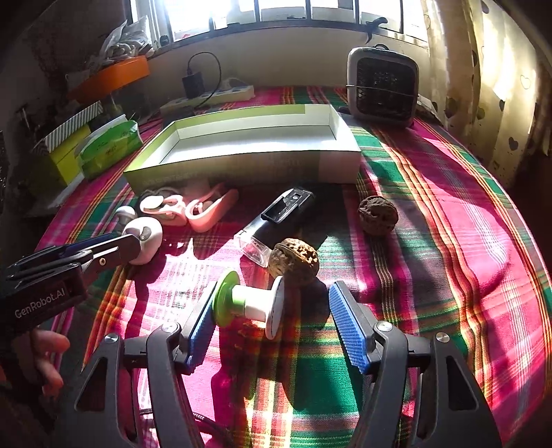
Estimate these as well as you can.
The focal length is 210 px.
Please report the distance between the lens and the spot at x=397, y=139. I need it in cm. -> The spot at x=397, y=139 is at a depth of 25.5 cm.
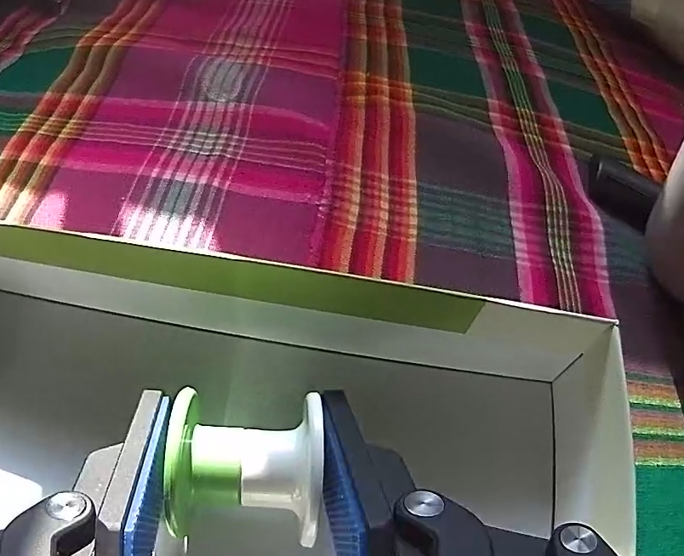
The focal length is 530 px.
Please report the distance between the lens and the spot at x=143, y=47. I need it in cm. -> The spot at x=143, y=47 is at a depth of 21.2 cm.
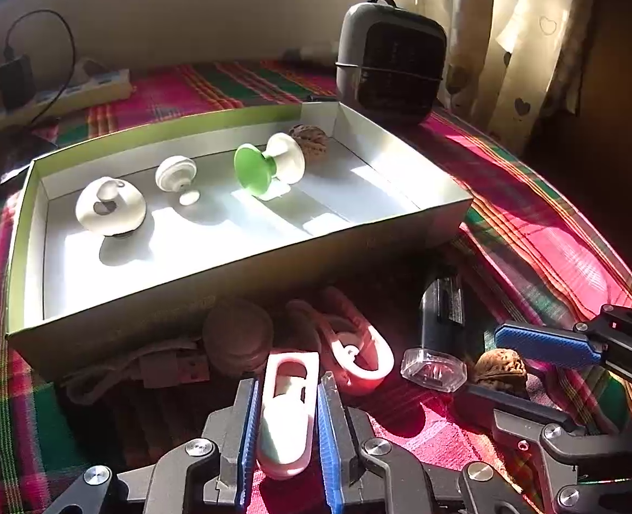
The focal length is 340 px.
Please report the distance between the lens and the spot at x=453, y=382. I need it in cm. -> The spot at x=453, y=382 is at a depth of 12.7 cm.
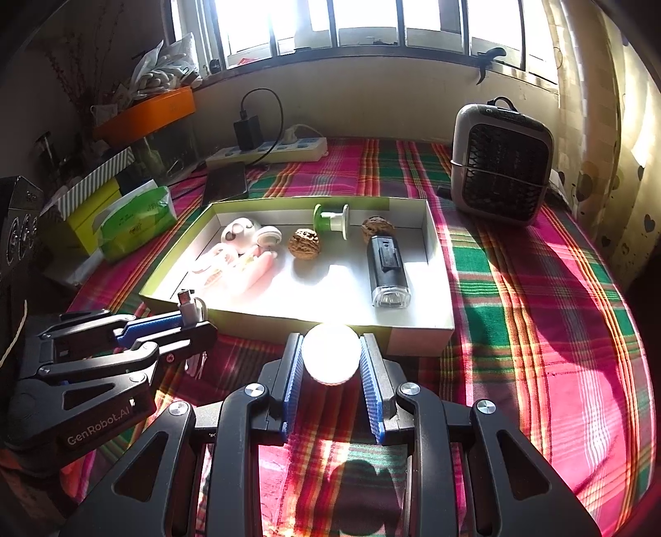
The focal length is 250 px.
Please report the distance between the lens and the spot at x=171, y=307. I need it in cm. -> The spot at x=171, y=307 is at a depth of 16.7 cm.
